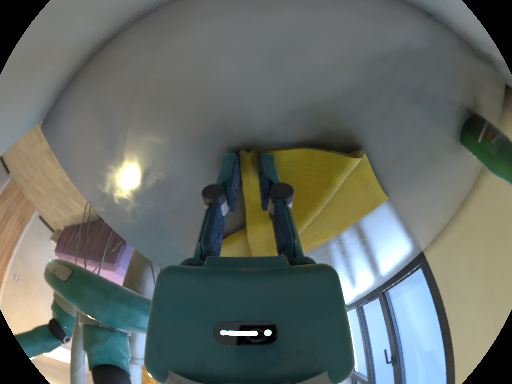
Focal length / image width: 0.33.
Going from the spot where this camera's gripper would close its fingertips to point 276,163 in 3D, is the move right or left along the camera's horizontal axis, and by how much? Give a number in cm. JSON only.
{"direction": "right", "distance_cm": 2.4}

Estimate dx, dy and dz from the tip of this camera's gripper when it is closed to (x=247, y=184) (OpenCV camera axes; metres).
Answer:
(-0.002, 0.007, 0.021)

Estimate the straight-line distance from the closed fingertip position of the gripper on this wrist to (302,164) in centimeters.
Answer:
4.8

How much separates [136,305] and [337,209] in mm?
473

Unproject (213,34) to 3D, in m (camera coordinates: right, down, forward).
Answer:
(-0.028, -0.104, 0.075)

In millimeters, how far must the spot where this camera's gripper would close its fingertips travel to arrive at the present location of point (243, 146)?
24

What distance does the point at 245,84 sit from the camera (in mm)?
103

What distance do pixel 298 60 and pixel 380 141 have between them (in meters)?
0.11

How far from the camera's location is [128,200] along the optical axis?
0.17 meters

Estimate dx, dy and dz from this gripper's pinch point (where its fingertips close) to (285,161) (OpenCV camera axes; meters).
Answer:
(0.032, -0.013, 0.008)

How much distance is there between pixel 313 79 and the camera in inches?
3.93

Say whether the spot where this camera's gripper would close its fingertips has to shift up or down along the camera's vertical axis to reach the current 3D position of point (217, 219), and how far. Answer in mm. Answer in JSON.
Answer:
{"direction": "down", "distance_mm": 29}

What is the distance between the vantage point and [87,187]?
0.506 ft

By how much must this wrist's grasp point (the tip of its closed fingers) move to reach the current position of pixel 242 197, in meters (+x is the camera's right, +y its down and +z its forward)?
(-0.008, 0.020, 0.041)

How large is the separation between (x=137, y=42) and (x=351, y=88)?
0.17 m

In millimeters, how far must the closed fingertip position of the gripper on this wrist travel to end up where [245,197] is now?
37

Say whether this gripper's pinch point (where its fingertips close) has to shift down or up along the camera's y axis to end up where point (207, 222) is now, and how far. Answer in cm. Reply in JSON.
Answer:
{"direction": "down", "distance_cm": 3.0}

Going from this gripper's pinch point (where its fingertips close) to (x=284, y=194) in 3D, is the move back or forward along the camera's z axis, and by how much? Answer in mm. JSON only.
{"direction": "back", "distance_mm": 36}

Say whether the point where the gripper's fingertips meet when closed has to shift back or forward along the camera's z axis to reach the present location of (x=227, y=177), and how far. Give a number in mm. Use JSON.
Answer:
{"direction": "back", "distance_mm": 23}

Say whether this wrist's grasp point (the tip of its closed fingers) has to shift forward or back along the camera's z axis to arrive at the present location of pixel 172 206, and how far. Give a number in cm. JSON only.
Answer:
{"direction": "forward", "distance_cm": 4.7}
